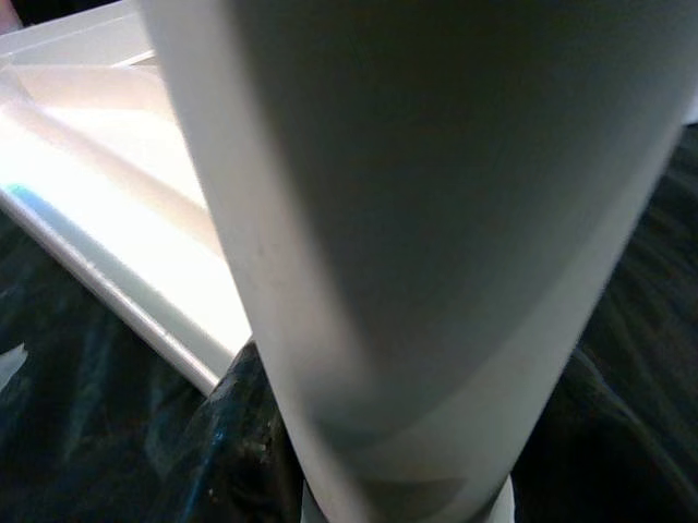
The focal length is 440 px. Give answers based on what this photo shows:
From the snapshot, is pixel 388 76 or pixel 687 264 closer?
pixel 388 76

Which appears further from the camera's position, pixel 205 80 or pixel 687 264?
pixel 687 264

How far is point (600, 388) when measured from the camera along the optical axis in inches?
2.44

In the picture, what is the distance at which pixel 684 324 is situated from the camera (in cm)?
17.2

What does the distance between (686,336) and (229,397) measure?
180mm

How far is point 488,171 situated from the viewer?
4.4 cm

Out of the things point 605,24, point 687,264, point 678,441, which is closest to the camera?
point 605,24

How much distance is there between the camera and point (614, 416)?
0.192ft

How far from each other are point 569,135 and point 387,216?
2.0 cm

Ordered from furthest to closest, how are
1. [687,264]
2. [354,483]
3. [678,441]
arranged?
[687,264]
[678,441]
[354,483]

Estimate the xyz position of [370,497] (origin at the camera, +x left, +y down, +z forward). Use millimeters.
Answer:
(-3, 33, 60)

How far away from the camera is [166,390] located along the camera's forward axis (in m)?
0.14

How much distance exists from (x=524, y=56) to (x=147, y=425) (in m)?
0.15

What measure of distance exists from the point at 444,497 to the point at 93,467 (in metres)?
0.12

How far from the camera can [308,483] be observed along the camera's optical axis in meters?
0.07

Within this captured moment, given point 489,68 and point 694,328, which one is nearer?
point 489,68

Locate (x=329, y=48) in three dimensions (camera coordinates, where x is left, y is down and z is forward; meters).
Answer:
(0.002, -0.019, 0.039)

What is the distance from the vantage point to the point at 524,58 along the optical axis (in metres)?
0.04

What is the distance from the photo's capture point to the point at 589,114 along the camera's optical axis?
4.3 cm

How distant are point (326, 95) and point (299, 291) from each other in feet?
0.08

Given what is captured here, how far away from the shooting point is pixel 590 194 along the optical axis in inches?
1.93

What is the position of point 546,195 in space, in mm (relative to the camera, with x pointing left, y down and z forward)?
(-21, -6, 46)

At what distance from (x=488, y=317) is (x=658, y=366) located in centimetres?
14.4
